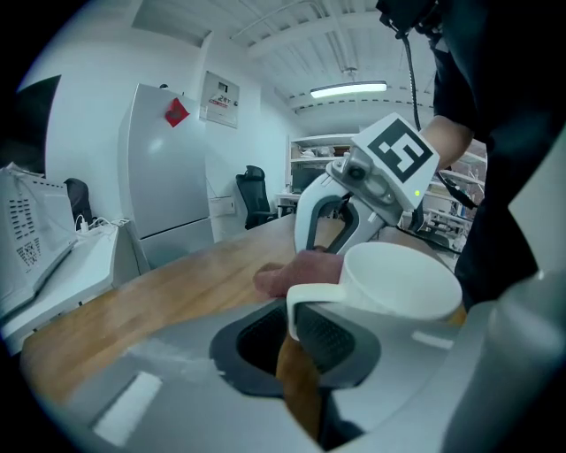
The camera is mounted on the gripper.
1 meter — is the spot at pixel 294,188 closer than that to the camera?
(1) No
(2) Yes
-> (1) No
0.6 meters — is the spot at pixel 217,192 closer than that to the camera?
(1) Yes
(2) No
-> (2) No
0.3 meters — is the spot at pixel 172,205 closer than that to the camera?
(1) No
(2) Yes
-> (1) No
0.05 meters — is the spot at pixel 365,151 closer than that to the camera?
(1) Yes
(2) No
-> (2) No
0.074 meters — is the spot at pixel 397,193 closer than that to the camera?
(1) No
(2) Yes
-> (1) No
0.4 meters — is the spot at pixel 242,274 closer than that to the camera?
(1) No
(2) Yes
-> (2) Yes
